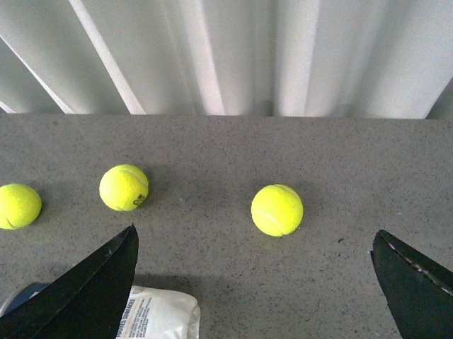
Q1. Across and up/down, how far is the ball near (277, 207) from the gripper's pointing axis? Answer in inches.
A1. Right: 2.1 inches; down: 5.4 inches.

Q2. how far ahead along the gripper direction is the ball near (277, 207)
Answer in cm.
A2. Around 19.9 centimetres.

